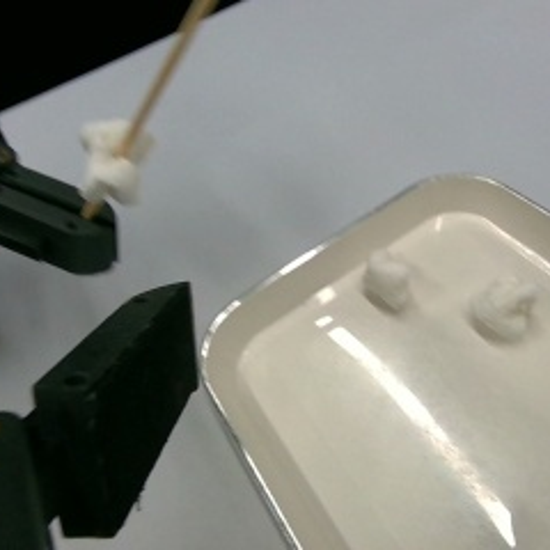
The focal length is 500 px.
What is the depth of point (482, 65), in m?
0.314
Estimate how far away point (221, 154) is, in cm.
31.0
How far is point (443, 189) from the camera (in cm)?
22.9
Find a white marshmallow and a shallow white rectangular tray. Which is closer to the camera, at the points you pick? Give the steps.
White marshmallow: pixel (386, 271), depth ≈ 19.5 cm
Shallow white rectangular tray: pixel (425, 441), depth ≈ 17.1 cm
Comparison: 17.1 < 19.5
Closer: shallow white rectangular tray
